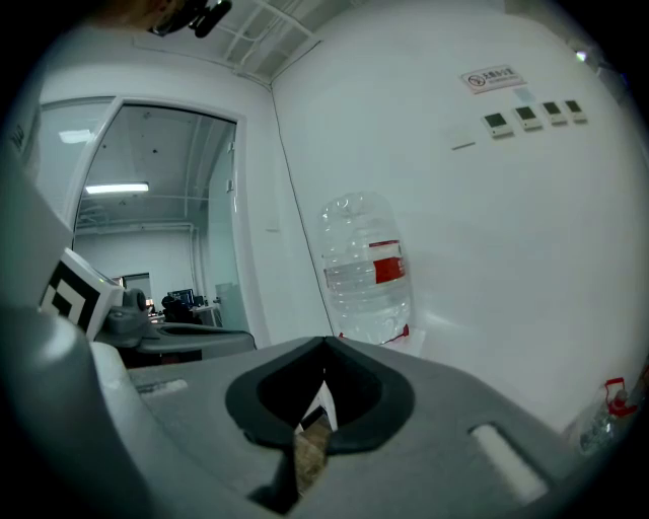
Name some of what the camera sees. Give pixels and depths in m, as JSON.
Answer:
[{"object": "bottle", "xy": [366, 273], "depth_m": 0.376}]

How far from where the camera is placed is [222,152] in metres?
1.06

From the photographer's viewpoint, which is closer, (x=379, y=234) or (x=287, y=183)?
(x=379, y=234)

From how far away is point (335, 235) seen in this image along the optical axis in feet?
1.41

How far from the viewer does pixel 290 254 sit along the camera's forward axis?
93.8 cm

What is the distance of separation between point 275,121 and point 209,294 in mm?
3620

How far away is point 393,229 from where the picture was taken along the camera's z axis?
1.371 feet

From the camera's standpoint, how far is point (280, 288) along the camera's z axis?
91.9 centimetres

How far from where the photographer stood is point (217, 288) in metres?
1.30

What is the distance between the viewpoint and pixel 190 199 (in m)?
2.56

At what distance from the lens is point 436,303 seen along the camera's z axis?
1.515ft

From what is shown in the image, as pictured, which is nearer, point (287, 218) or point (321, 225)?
point (321, 225)

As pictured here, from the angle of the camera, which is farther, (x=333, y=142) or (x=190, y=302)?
(x=190, y=302)

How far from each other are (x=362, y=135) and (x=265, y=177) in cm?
70.8

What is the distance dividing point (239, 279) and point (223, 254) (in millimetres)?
375

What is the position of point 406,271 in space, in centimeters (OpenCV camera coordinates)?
(30.0, 4.4, 53.0)

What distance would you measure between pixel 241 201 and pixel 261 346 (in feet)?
2.87

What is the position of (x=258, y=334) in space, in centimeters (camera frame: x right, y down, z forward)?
(-38.5, 42.6, 78.1)
